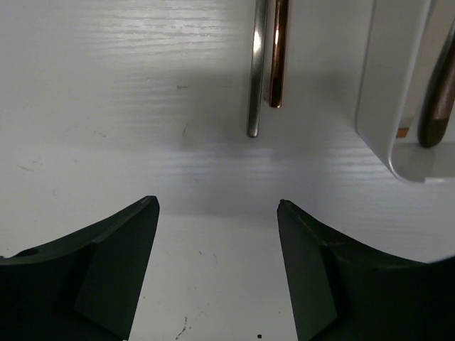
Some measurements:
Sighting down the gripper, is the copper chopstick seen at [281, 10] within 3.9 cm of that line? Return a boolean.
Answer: false
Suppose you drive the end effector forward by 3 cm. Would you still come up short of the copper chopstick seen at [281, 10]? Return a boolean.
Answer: true
